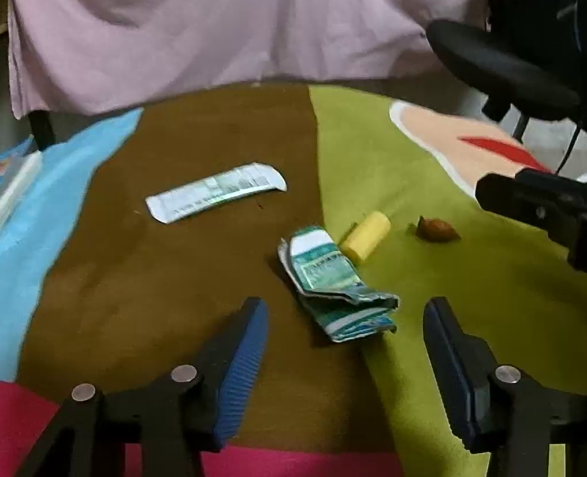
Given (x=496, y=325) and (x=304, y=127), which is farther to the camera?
(x=304, y=127)

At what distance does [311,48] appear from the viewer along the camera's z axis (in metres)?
0.863

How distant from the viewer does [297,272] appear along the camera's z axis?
15.0 centimetres

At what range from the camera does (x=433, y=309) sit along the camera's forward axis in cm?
10.2

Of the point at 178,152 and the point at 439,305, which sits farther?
the point at 178,152

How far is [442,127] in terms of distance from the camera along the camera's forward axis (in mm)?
258

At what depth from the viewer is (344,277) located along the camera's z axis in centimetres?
15.1

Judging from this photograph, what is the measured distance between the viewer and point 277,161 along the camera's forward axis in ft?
0.702

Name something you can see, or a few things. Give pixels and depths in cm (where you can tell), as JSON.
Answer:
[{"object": "backpack", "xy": [567, 45], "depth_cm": 45.2}, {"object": "brown scrap", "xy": [437, 230], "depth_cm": 17.8}, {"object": "small yellow cylinder", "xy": [367, 234], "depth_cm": 17.5}, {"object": "white paper strip", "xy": [217, 199], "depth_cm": 18.4}, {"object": "round multicoloured tablecloth", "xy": [203, 276], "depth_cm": 15.1}, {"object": "crumpled green-and-white wrapper", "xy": [335, 284]}]

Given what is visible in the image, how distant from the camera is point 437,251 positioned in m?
0.173

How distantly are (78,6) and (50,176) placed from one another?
29.97 inches

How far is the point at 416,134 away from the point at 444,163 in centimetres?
3.4

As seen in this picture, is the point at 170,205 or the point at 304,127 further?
the point at 304,127

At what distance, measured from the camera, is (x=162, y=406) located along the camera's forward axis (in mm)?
69

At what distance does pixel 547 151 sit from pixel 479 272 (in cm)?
152.9

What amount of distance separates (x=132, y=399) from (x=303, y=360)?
6.7 centimetres

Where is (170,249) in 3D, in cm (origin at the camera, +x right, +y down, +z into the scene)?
(-5.8, 0.6, 16.0)

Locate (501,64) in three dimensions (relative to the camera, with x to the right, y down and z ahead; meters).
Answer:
(0.381, -0.326, 0.521)
